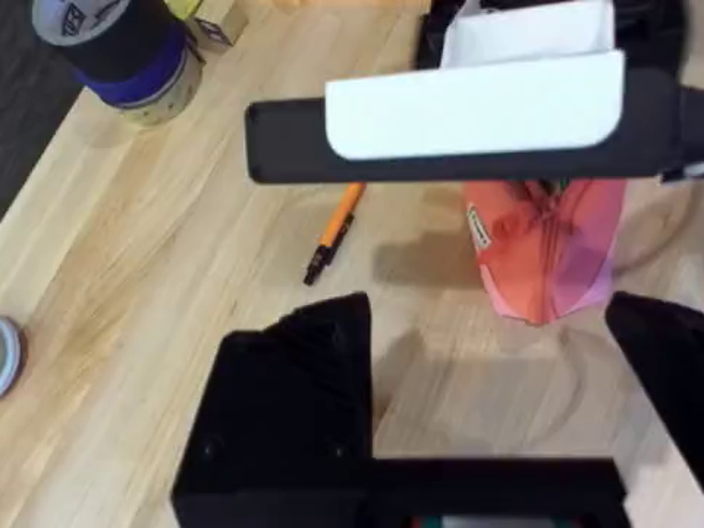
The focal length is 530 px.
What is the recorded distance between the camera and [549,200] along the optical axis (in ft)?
0.967

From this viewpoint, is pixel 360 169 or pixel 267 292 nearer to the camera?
pixel 360 169

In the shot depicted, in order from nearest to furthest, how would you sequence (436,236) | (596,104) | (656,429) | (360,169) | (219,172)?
(596,104)
(360,169)
(656,429)
(436,236)
(219,172)

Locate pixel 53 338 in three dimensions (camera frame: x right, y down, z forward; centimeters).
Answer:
(-25.4, 6.3, 46.3)

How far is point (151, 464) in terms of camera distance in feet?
1.346

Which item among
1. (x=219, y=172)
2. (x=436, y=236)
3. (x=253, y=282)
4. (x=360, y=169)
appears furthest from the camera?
(x=219, y=172)

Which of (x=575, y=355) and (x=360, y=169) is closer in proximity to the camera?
(x=360, y=169)

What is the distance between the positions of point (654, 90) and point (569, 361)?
0.831 feet

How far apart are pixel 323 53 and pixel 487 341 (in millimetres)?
286

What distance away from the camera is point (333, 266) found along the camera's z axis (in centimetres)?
41.7

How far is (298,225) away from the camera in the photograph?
0.434 meters

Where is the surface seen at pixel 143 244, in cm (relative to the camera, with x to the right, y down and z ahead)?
(-18.0, -1.7, 46.6)

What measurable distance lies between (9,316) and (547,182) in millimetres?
460

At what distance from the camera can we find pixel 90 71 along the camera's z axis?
44.4 cm

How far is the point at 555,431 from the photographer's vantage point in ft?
1.136

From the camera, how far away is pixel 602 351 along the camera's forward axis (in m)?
0.352

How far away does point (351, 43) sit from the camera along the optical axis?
0.469m

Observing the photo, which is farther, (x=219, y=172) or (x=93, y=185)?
(x=93, y=185)

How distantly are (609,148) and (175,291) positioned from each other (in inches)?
14.78

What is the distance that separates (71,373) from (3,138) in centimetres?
149.9

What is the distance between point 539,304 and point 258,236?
230mm

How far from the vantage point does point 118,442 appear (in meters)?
0.422

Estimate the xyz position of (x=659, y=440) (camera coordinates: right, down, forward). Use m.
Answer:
(0.194, 0.112, 0.330)
